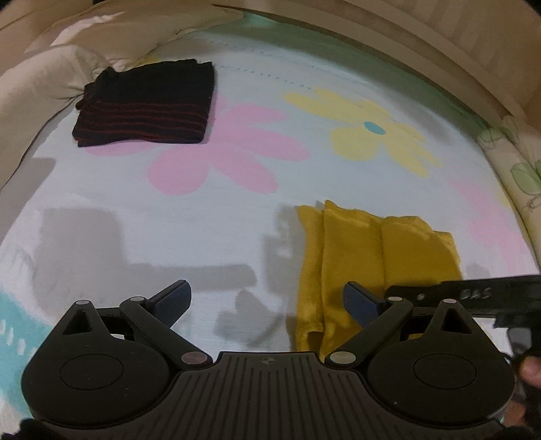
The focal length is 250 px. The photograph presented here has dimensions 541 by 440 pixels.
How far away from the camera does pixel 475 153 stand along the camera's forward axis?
0.585 m

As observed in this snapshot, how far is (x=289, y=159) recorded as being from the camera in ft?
1.031

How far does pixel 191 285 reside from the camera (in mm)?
204

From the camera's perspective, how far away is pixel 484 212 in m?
0.409

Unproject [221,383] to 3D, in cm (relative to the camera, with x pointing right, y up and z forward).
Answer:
(-1.2, -3.7, 5.3)

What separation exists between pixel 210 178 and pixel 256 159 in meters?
0.064

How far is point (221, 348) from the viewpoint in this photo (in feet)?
0.600

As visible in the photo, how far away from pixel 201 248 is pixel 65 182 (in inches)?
7.21

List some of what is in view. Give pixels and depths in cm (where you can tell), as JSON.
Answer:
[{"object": "mustard yellow knit garment", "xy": [365, 257]}, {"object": "flowered sheet", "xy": [210, 216], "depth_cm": 24.2}, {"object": "floral pillow", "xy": [521, 166]}, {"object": "rumpled cream duvet", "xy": [43, 77]}]

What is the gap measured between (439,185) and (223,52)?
523 millimetres

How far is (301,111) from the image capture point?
386 millimetres

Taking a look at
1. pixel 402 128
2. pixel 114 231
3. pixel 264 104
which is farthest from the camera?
pixel 402 128

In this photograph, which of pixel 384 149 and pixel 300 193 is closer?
pixel 300 193

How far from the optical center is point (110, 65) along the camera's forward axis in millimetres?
315

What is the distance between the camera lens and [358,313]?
120mm

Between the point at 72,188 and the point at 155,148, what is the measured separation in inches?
4.36

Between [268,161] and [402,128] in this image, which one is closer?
[268,161]

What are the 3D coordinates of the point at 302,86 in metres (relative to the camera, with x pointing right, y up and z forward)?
(0.063, 0.283, 0.441)
